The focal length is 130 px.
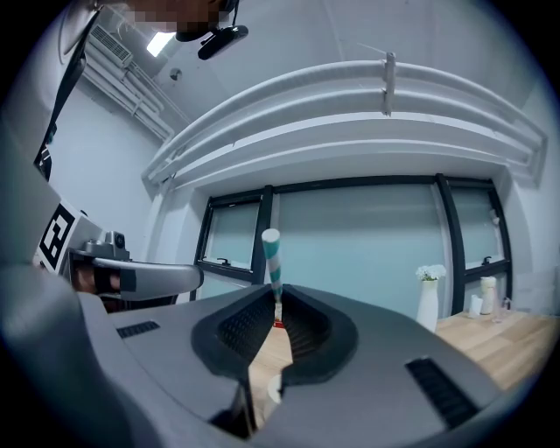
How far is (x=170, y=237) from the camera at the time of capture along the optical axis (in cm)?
129.2

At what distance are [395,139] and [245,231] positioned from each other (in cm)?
155.8

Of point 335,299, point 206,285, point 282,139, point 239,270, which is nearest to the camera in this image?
point 335,299

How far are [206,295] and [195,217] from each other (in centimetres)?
90.7

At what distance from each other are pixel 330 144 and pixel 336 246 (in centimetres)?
79.4

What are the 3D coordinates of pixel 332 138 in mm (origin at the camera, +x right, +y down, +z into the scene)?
(388, -649, 900)

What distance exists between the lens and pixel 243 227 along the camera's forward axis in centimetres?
133.3

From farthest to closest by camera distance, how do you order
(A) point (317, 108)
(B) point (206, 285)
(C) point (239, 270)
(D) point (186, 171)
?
(D) point (186, 171), (B) point (206, 285), (C) point (239, 270), (A) point (317, 108)

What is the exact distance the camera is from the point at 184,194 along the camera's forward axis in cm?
146.5

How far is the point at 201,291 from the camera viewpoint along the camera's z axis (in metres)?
1.270

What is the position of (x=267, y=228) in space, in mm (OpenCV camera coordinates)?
(-137, 68, 1167)

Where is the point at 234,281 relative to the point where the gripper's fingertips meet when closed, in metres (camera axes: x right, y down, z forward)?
(-0.461, 0.527, 1.054)

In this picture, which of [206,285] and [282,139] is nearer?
[282,139]

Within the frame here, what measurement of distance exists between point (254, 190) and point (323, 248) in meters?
0.913

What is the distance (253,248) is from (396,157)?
134.7cm

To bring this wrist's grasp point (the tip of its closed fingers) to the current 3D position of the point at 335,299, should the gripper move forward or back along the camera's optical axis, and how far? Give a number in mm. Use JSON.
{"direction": "back", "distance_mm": 29}

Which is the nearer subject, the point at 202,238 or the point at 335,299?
the point at 335,299

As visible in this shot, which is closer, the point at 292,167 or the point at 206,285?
the point at 292,167

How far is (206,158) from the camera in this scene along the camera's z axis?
1.279m

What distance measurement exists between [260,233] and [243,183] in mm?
546

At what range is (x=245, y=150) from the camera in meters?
1.125

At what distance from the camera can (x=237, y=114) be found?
1.495m

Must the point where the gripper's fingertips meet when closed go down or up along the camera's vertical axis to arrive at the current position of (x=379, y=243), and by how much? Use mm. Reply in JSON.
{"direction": "down", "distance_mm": 116}

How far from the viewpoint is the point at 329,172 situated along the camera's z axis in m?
1.017

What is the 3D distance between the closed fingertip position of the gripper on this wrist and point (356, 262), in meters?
0.984

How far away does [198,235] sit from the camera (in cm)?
142.4

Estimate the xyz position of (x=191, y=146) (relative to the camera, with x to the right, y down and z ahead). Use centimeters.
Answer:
(-150.3, -122.8, 173.5)
